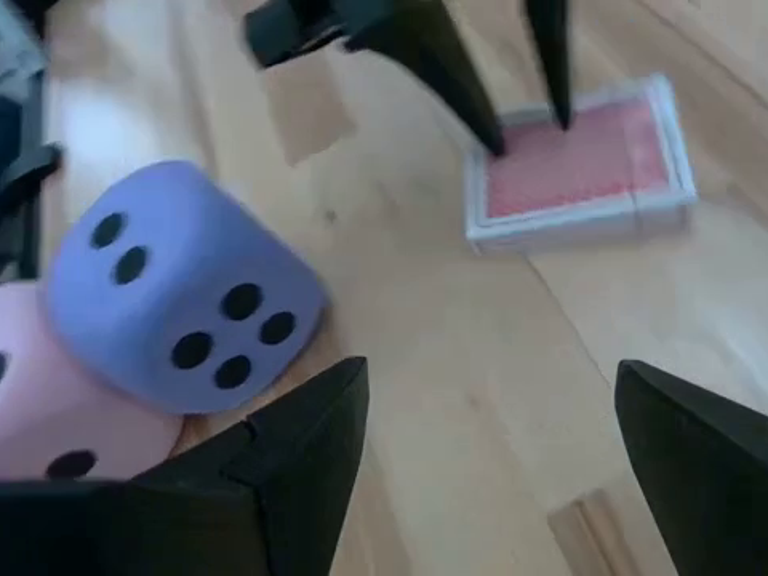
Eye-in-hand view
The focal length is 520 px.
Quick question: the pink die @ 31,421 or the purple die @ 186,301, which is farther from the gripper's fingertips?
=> the pink die
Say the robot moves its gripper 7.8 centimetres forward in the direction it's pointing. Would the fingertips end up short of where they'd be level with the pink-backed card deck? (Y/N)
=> Y
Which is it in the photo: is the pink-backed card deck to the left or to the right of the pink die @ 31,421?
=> right
